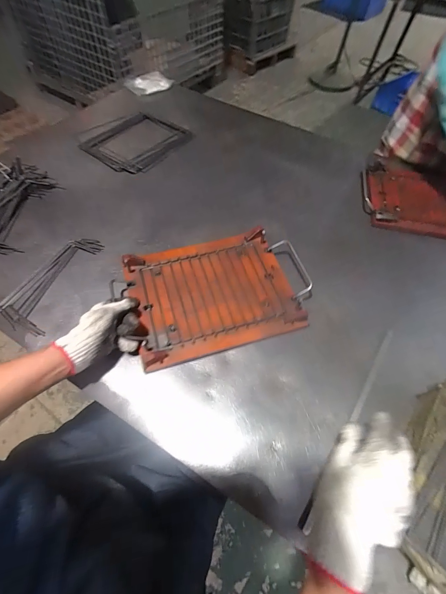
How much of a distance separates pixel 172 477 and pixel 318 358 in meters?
0.357

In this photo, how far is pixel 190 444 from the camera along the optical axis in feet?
1.441

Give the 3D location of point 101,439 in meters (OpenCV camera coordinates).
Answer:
(-0.229, 0.272, 0.537)

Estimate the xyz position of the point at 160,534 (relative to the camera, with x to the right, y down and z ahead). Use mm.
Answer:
(-90, 342, 401)

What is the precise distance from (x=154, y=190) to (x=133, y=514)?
687 millimetres

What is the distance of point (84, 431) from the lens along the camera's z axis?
54.3 centimetres

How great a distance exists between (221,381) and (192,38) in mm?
2489

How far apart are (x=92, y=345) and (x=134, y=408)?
122 millimetres

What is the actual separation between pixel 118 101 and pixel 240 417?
109.5 cm

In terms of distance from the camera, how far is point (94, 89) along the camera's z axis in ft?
6.978

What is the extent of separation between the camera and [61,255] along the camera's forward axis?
62.3 centimetres

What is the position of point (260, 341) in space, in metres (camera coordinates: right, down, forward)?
(0.066, 0.084, 0.526)

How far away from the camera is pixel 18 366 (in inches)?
15.45

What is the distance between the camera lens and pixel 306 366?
502mm

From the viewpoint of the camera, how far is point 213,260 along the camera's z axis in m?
0.615

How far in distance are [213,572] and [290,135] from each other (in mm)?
1379

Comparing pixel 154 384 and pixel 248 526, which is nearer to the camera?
pixel 154 384

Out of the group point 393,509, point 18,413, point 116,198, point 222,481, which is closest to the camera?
point 393,509

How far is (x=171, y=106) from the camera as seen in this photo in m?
1.026

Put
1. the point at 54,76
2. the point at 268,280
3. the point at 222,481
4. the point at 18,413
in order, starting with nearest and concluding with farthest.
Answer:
the point at 222,481, the point at 268,280, the point at 18,413, the point at 54,76

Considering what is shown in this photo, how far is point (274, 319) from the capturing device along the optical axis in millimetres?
549

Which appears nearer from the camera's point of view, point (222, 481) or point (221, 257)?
point (222, 481)
